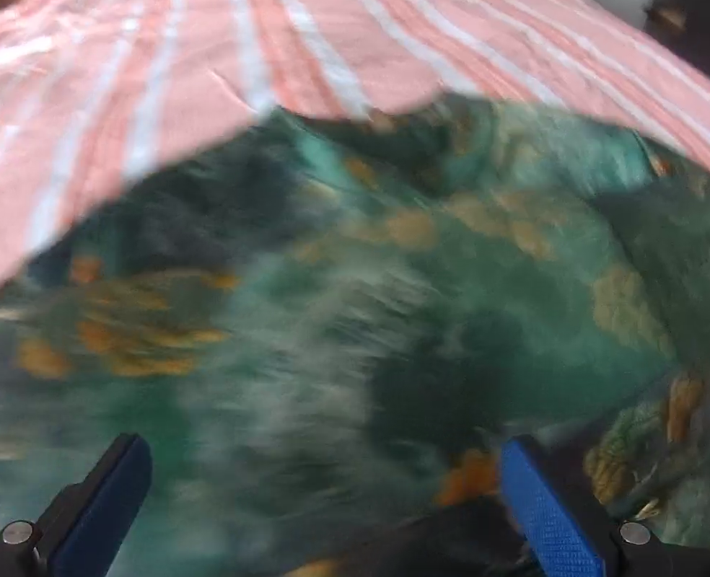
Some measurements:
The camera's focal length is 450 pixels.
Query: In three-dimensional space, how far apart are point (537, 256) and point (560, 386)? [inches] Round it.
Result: roughly 3 in
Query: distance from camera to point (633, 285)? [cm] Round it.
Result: roughly 18 cm
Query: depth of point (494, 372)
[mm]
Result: roughly 162 mm
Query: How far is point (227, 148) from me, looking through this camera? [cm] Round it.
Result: roughly 28 cm
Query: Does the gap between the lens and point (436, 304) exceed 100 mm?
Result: yes
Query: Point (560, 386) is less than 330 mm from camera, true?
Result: yes
